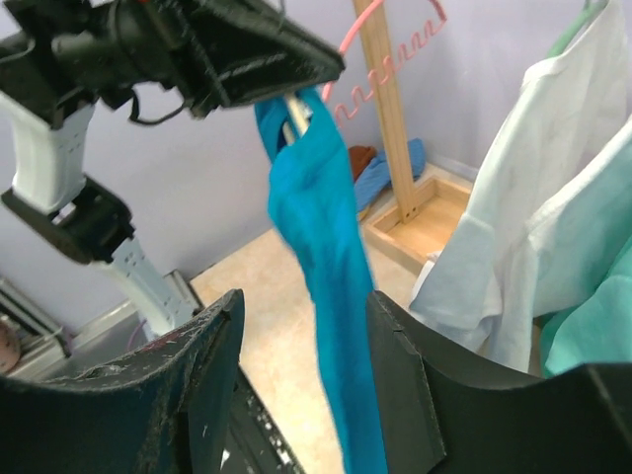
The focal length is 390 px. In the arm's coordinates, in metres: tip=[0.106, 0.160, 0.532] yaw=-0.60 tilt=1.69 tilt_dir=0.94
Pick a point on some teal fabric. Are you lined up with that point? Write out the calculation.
Teal fabric: pixel (312, 197)
Where the gripper would land if it went straight down: (331, 360)
Offset right in the image ≈ 0.003 m
Offset up in the image ≈ 0.060 m
Image right, in the arm's axes = (cos(yaw), sin(yaw)) = (cos(-0.60), sin(-0.60)) = (0.825, -0.565)
Image up, in the arm's axes = (-sin(yaw), cos(yaw)) = (0.565, 0.825)
Move = offset right × image right + offset up × image up = 0.003 × (0.825, -0.565) + 0.060 × (0.565, 0.825) = (0.036, 0.048) m
Goal = tip + move = (0.106, 0.160) + (0.036, 0.048) = (0.142, 0.208) m
Length of the move = √(0.036² + 0.048²) = 0.060 m
Lined up (within 0.02 m)? 0.060 ≥ 0.02, so no
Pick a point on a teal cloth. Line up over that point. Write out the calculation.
Teal cloth: pixel (593, 331)
Where the gripper would land if it went straight down: (331, 360)
Offset right in the image ≈ 0.206 m
Offset up in the image ≈ 0.092 m
Image right, in the arm's axes = (cos(yaw), sin(yaw)) = (cos(-0.60), sin(-0.60)) = (0.825, -0.565)
Image up, in the arm's axes = (-sin(yaw), cos(yaw)) = (0.565, 0.825)
Move = offset right × image right + offset up × image up = 0.206 × (0.825, -0.565) + 0.092 × (0.565, 0.825) = (0.222, -0.040) m
Goal = tip + move = (0.106, 0.160) + (0.222, -0.040) = (0.328, 0.120) m
Length of the move = √(0.222² + (-0.040)²) = 0.226 m
Lined up before moving (within 0.02 m)? 0.226 ≥ 0.02, so no
